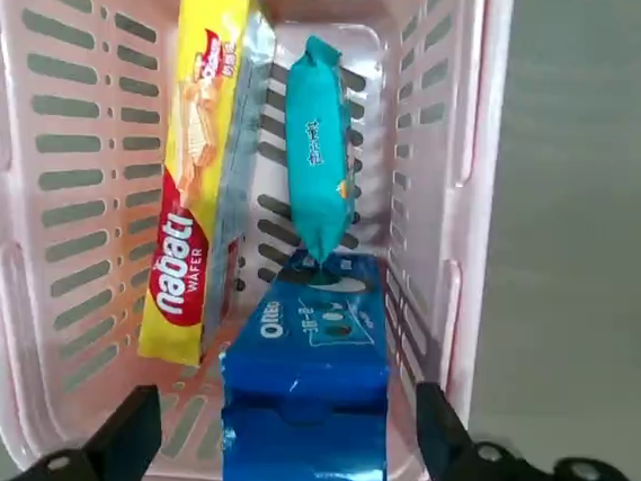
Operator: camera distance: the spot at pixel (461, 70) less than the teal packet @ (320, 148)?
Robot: yes
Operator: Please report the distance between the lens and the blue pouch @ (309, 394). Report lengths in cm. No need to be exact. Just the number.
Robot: 15
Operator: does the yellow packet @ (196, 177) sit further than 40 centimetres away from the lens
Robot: no
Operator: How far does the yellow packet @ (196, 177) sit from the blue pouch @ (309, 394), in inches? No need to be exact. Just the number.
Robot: 5
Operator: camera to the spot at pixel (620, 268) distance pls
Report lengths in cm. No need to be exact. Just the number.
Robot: 31
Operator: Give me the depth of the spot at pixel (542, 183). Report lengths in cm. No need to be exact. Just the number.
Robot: 30
